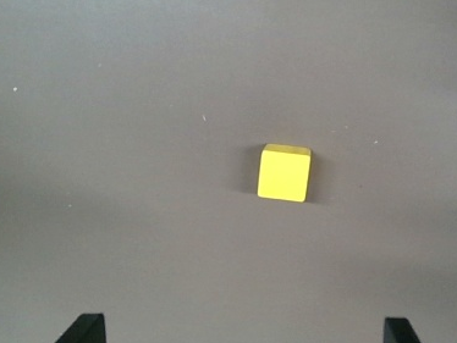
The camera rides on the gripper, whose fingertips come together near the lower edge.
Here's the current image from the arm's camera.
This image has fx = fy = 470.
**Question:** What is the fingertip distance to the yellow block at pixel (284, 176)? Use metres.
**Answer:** I'd put it at 0.323 metres.

